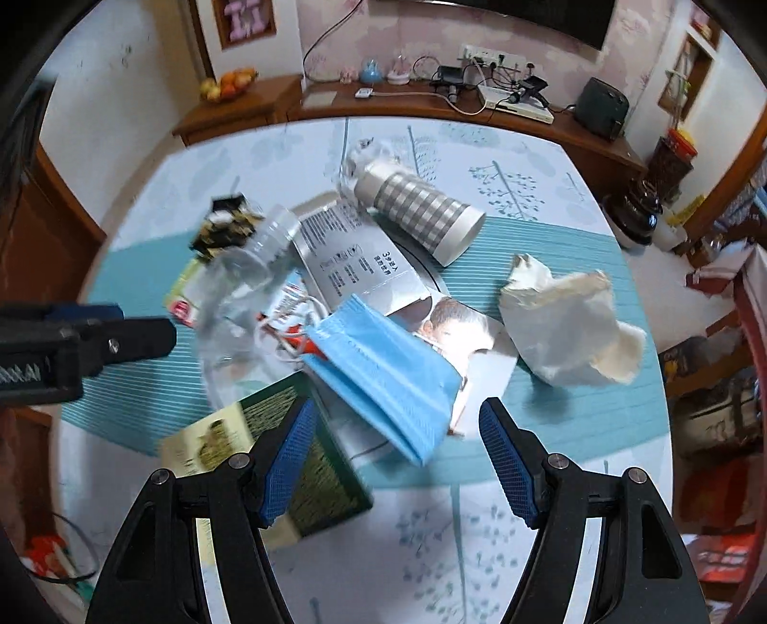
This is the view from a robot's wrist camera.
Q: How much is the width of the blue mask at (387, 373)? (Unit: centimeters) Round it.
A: 5 centimeters
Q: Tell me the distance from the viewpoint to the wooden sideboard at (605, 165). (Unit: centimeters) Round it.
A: 105 centimeters
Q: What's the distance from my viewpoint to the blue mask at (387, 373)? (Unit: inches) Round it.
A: 6 inches
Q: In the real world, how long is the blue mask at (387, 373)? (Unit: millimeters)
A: 87 millimeters
